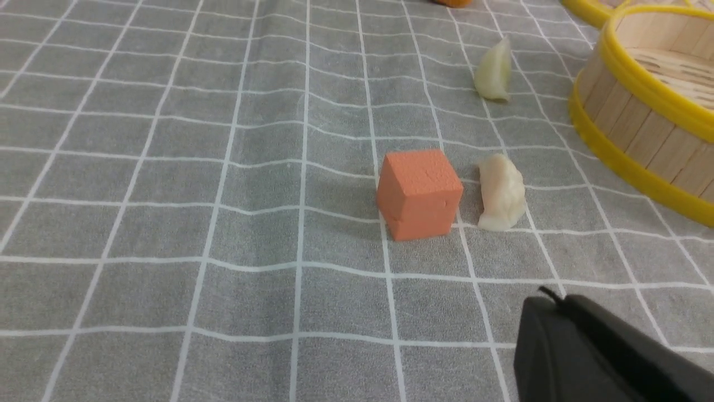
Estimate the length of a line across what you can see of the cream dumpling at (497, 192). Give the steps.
Real size ≈ 2.7 cm
Opposite edges: (481, 192), (525, 193)
Size in pixels = √((525 - 481)² + (193 - 192)²) = 44 px
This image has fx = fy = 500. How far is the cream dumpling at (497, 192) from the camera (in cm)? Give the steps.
Distance from the camera = focal length × real size / size in pixels = 500 × 2.7 / 44 = 30.7 cm
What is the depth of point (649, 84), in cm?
33.8
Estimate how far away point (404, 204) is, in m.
0.272
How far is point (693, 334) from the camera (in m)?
0.273
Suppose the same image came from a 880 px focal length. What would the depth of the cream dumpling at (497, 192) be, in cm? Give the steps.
Distance from the camera = focal length × real size / size in pixels = 880 × 2.7 / 44 = 54.0 cm
